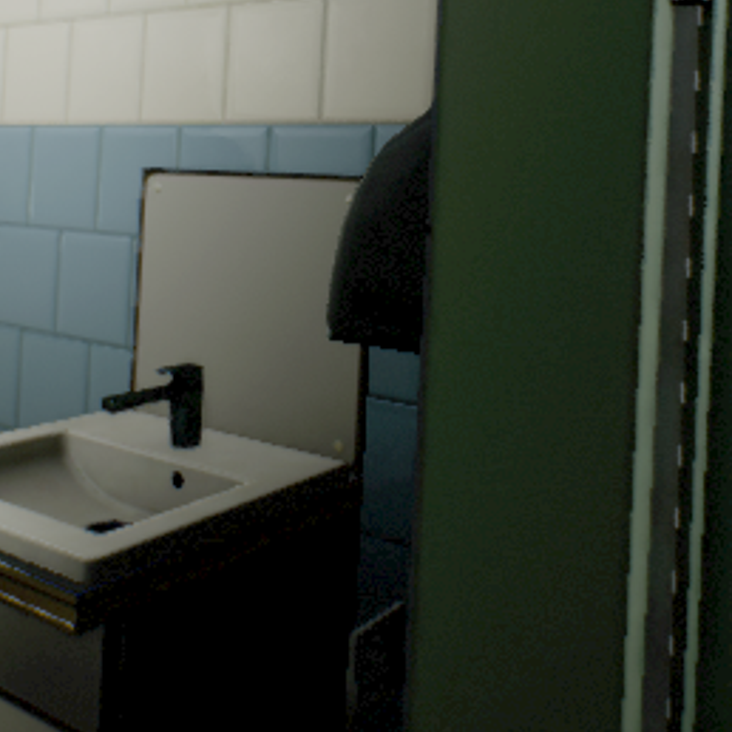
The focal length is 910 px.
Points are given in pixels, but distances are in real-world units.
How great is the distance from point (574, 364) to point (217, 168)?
124 cm

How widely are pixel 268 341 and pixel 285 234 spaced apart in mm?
215

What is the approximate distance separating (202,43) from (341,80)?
1.24 feet

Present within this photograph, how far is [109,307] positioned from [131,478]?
0.50m

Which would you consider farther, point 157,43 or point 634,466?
point 157,43

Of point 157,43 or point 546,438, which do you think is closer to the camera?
point 546,438

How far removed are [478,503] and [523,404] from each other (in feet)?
0.34

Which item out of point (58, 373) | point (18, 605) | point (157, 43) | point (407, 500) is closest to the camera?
point (18, 605)

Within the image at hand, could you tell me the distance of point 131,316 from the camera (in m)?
2.03

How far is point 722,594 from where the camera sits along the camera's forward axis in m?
0.83

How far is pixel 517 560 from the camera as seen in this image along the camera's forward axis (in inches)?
33.2

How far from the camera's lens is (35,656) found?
1.36 m

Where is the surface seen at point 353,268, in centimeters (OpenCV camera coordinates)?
(-1, -12, 106)

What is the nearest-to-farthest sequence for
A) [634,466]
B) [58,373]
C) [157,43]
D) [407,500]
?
[634,466] < [407,500] < [157,43] < [58,373]

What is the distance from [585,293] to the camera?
771 mm

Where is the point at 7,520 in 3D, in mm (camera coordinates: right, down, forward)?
(-501, 202, 1345)

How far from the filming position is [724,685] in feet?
2.77

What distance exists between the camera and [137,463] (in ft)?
5.64

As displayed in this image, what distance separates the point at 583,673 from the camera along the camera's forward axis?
824mm

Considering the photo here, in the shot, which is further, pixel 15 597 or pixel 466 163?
pixel 15 597

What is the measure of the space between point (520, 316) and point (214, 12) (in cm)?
130

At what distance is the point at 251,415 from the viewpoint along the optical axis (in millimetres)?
1854

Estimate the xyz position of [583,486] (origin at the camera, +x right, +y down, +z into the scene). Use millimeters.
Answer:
(184, 94, 798)
